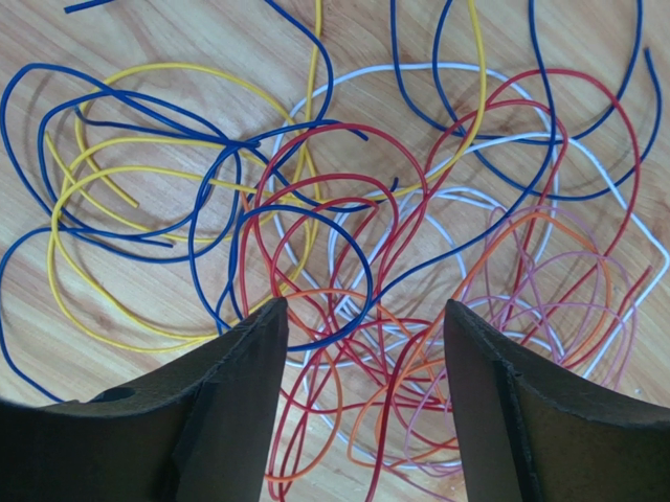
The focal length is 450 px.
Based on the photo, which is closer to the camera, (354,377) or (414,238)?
(414,238)

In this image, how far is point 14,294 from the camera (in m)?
0.22

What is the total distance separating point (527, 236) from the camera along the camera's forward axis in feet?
0.66

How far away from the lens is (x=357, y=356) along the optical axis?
8.99 inches

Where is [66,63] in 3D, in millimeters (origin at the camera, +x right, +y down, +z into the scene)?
(-104, -73, 182)

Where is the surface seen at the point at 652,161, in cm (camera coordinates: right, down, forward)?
(14.4, -4.1, 19.3)

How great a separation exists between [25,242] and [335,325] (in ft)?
0.46

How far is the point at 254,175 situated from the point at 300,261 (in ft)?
0.14

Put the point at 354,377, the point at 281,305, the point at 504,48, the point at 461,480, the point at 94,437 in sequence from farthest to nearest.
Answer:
the point at 461,480, the point at 354,377, the point at 504,48, the point at 281,305, the point at 94,437

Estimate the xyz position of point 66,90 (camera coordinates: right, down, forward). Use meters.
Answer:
(-0.105, -0.063, 0.185)

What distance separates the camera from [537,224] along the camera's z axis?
0.20m

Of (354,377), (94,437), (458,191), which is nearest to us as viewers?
(94,437)

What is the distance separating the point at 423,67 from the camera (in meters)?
0.18

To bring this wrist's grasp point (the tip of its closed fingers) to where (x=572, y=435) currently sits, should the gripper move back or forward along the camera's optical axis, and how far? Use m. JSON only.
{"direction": "back", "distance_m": 0.095}

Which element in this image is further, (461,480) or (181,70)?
(461,480)

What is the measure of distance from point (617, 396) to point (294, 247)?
6.02 inches

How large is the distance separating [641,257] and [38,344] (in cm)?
29.6

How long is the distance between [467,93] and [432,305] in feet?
0.32

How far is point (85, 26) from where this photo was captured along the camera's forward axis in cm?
17.7

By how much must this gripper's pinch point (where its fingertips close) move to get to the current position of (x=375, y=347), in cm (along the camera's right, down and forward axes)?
(1.0, 2.9, 7.6)

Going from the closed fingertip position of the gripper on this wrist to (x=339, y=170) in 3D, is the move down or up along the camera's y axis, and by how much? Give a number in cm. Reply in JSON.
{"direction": "up", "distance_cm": 5.4}

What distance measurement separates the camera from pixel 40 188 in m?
0.20

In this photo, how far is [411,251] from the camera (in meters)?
0.21

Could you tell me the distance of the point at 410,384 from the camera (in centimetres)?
23.4

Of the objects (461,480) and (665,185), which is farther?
(461,480)

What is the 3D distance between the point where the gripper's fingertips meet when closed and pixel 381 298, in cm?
5.3

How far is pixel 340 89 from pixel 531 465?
156mm
